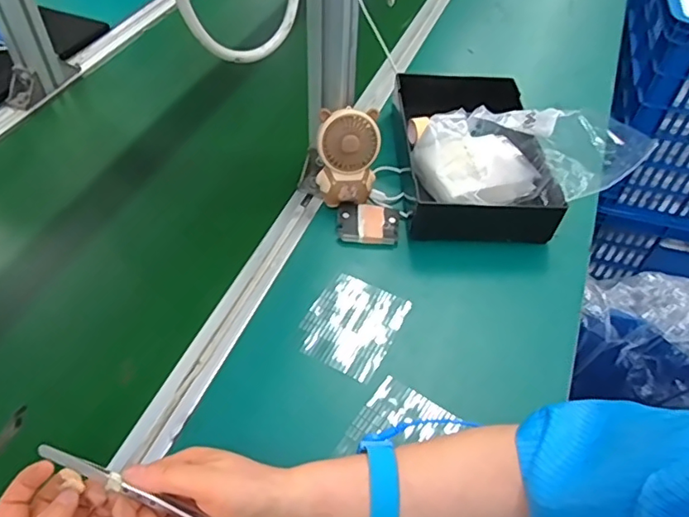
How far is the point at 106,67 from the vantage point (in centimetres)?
81.2

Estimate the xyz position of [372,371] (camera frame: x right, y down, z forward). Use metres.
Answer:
(0.026, 0.105, 0.509)

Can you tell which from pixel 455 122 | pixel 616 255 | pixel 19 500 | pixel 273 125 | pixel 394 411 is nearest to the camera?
pixel 19 500

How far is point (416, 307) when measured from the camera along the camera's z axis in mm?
559

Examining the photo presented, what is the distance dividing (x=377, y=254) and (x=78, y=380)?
1.245ft

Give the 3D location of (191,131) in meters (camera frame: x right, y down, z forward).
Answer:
(-0.199, -0.165, 0.712)

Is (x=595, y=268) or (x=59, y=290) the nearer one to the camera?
(x=59, y=290)

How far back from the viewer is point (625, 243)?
1230 millimetres

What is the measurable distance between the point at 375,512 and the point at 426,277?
26.2 centimetres

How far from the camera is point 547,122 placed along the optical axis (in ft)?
2.02

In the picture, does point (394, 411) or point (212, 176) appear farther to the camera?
point (212, 176)

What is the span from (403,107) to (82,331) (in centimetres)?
49.2

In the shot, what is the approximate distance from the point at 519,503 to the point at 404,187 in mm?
391

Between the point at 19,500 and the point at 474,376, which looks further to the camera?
the point at 474,376

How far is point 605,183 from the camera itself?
0.61 metres

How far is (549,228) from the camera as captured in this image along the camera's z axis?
1.973 ft

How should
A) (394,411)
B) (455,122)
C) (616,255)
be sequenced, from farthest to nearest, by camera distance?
1. (616,255)
2. (455,122)
3. (394,411)

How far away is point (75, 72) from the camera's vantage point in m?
0.80

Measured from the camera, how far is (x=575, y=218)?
63.6 cm

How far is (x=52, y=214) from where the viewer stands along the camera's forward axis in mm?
678

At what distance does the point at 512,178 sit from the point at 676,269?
0.80m

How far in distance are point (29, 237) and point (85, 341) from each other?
0.15 m

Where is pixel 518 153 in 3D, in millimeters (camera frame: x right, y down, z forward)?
(205, -124, 665)
